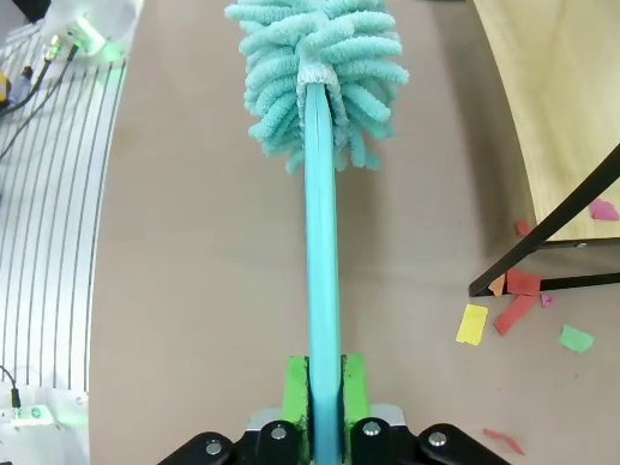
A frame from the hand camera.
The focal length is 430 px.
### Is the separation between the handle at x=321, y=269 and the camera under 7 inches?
Yes.

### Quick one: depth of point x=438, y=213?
About 16.6 inches.

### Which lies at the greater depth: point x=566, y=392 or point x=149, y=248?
Point x=149, y=248.

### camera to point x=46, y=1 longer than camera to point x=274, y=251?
Yes.

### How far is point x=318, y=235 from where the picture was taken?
About 5.6 inches.

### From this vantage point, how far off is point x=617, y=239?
About 9.3 inches.

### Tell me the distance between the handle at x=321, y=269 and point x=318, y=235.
About 0.4 inches.

